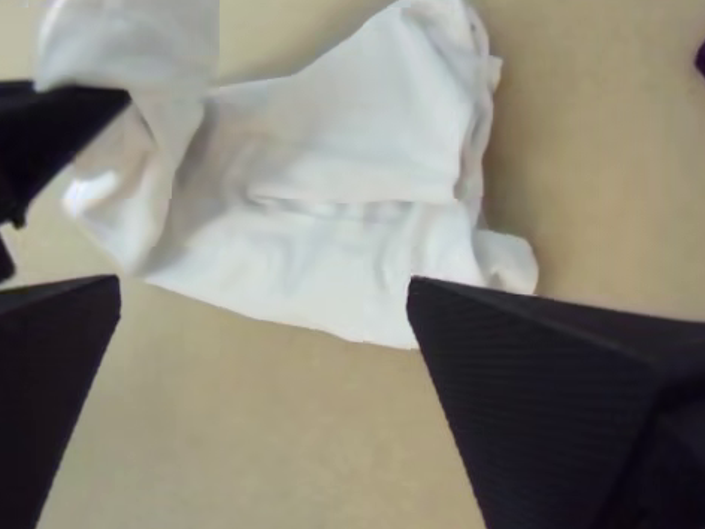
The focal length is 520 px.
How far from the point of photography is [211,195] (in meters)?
0.364

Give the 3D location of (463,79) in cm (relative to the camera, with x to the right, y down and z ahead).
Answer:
(7.0, -10.8, 29.2)

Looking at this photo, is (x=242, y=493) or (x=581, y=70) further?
(x=242, y=493)

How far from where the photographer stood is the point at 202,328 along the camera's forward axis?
0.408 meters

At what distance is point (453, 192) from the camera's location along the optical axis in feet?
0.990

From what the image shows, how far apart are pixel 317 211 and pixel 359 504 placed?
0.223m

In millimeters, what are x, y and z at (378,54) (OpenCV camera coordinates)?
(20, -135, 315)

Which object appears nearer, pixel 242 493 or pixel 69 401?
pixel 69 401

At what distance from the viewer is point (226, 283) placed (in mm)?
364

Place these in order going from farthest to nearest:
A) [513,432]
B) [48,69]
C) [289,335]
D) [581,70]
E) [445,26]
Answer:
1. [289,335]
2. [581,70]
3. [445,26]
4. [48,69]
5. [513,432]

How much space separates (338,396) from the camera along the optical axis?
0.370 m

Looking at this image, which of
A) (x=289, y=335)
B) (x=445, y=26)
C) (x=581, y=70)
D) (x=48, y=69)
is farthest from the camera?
(x=289, y=335)

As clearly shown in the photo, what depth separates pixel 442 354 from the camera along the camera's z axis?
0.103 meters

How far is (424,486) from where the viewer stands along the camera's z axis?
1.140 ft

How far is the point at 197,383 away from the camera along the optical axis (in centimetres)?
40.6

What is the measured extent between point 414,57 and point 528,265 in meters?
0.147

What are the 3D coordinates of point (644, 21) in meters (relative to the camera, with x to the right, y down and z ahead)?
(0.227, -0.163, 0.307)

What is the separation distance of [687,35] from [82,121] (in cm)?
40.1

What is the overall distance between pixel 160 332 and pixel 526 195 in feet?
1.030

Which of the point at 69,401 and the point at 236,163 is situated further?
the point at 236,163

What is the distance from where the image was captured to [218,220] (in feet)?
1.190

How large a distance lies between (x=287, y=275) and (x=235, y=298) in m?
0.046

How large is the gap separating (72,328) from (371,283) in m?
0.257
